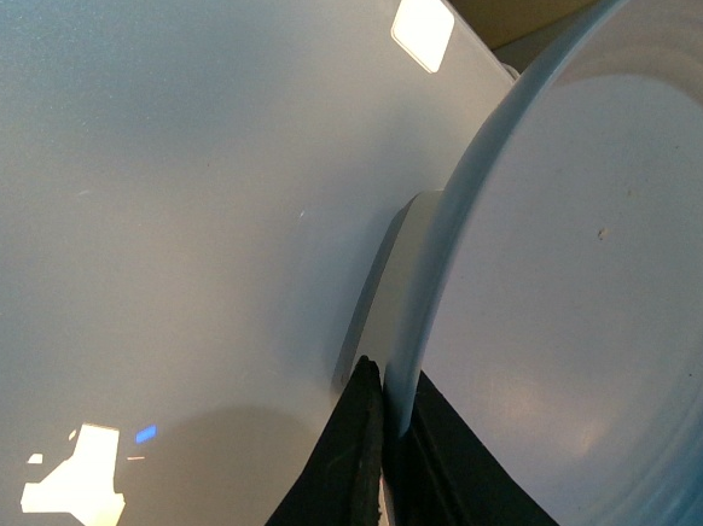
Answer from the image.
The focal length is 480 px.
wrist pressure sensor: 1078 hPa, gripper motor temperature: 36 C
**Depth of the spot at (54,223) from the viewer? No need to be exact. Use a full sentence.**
Seen from the camera, the spot at (54,223) lies at a depth of 32 cm.

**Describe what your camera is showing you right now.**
Dark gripper fingers are at the curved rim of a pale, round dish-like object, with a smooth greyish surface and bright patches of light beside it.

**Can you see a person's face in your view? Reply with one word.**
No

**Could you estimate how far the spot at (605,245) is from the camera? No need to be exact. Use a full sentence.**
The photo places the spot at (605,245) at a depth of 14 cm.

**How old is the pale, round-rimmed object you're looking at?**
Can't tell from the photo.

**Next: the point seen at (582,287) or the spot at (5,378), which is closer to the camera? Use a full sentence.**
Of the point seen at (582,287) and the spot at (5,378), the shallower in depth is the point seen at (582,287).

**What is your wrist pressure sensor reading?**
1078 hPa

